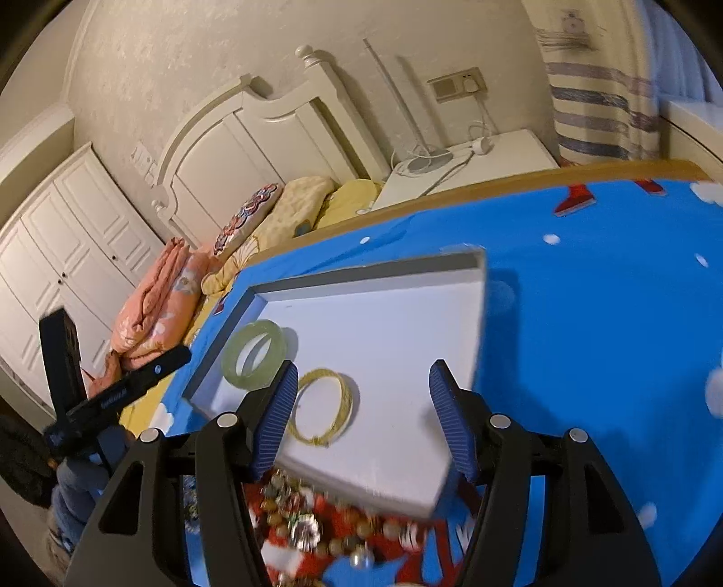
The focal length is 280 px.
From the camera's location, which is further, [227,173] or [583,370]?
[227,173]

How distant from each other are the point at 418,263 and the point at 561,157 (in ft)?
2.01

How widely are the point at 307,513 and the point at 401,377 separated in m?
0.12

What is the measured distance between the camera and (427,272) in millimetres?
216

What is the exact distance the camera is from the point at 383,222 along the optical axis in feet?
1.07

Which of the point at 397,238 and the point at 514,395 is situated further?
the point at 397,238

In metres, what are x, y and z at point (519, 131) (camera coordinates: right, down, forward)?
(0.505, -0.542, 0.678)

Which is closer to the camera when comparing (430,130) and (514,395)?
(514,395)

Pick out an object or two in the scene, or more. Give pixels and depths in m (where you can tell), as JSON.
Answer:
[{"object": "shallow white box", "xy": [452, 316], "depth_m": 0.196}, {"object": "pale green jade bangle", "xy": [233, 368]}, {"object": "thin gold bangle", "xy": [348, 407]}]

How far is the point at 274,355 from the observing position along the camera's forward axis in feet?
0.80

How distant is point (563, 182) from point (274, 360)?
0.34 m

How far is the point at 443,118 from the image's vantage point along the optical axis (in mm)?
762

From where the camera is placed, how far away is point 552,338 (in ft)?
0.47

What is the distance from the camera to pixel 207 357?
29.0 centimetres

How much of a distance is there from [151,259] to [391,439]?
2425mm

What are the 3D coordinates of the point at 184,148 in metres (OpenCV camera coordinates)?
(-0.911, -0.762, 1.048)

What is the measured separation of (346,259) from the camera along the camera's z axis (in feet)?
1.04

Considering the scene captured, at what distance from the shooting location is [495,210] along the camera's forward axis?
0.25 m
